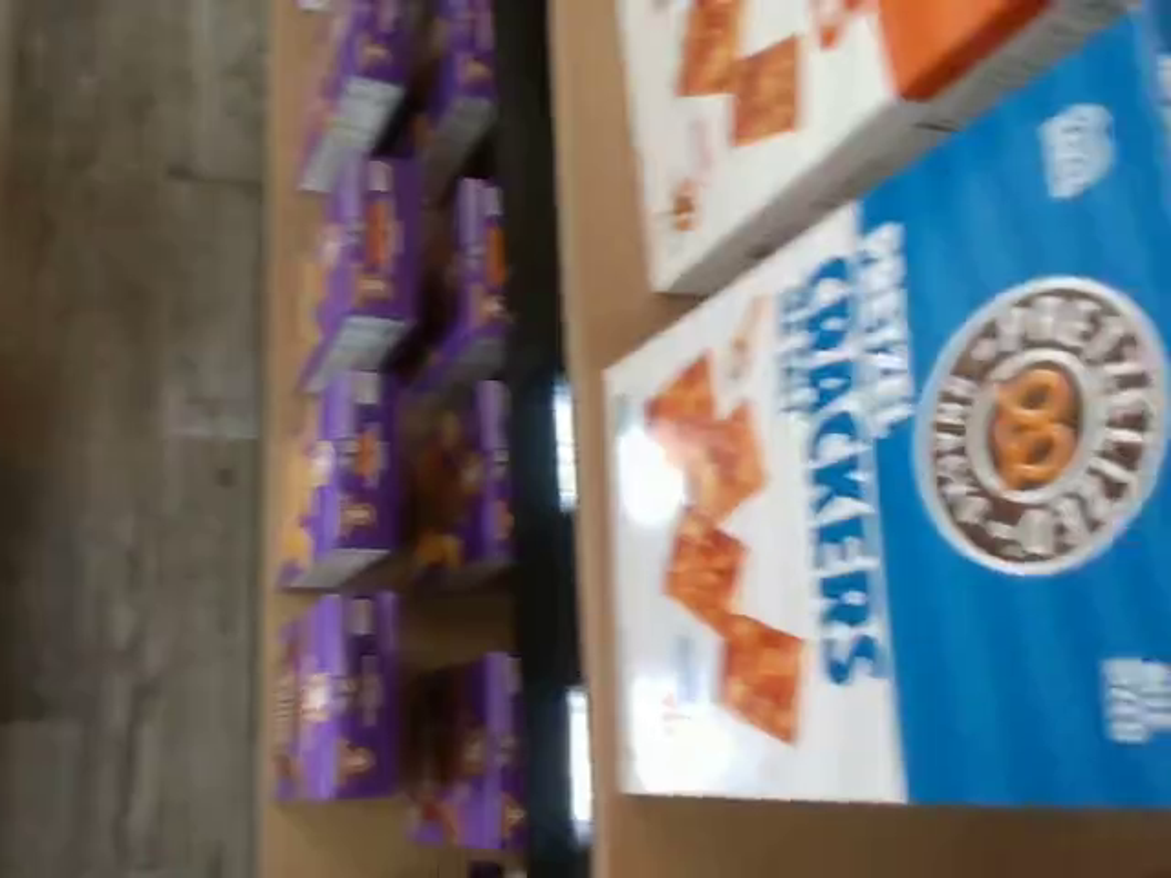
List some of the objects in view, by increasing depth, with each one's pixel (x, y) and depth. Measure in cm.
1. blue cracker box: [891, 505], 24.6 cm
2. white and orange cracker box: [752, 119], 34.7 cm
3. purple snack box: [350, 701], 76.8 cm
4. purple snack box: [344, 471], 80.8 cm
5. purple snack box: [482, 807], 81.3 cm
6. purple snack box: [368, 255], 86.0 cm
7. purple snack box: [288, 776], 86.5 cm
8. purple snack box: [368, 64], 89.6 cm
9. purple snack box: [471, 344], 91.1 cm
10. purple snack box: [461, 472], 91.3 cm
11. purple snack box: [461, 97], 94.9 cm

